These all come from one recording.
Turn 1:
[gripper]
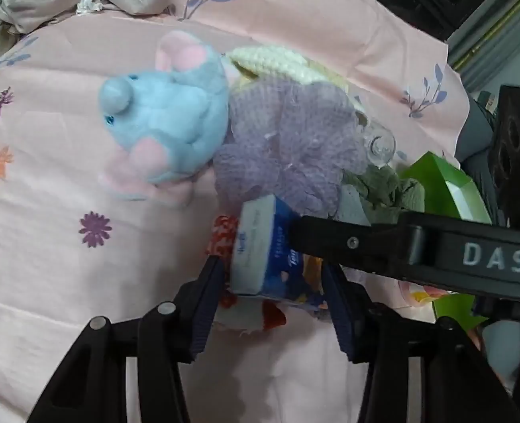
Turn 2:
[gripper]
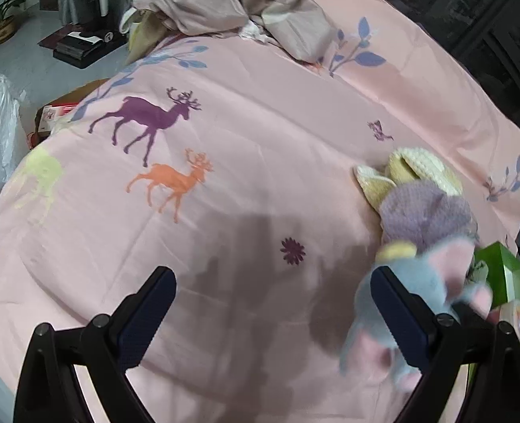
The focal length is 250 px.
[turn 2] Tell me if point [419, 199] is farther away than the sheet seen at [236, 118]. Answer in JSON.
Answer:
{"answer": false}
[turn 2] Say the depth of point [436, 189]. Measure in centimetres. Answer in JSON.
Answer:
{"answer_cm": 19.4}
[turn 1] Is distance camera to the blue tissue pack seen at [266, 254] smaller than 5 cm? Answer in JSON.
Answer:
{"answer": false}
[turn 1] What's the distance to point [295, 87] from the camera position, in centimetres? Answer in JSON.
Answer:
{"answer_cm": 13.0}
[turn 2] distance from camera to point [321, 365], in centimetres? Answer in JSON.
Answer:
{"answer_cm": 17.4}
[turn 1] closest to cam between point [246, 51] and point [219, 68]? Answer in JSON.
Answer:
{"answer": "point [219, 68]"}
